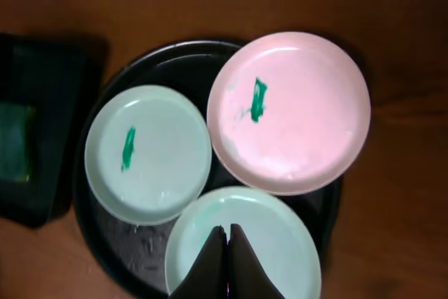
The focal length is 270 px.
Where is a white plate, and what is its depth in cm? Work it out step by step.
Pixel: (147, 183)
Opposite edges: (148, 85), (148, 224)
Size in the image = 224 − 85 = 139 px
Actual size ≈ 18.4 cm
Distance = focal length × actual size / size in the image = 270 × 18.4 / 139 = 35.7 cm
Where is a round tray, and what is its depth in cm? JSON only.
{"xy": [180, 66], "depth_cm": 37.0}
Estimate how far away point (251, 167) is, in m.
0.336
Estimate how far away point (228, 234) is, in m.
0.302
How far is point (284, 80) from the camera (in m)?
0.315
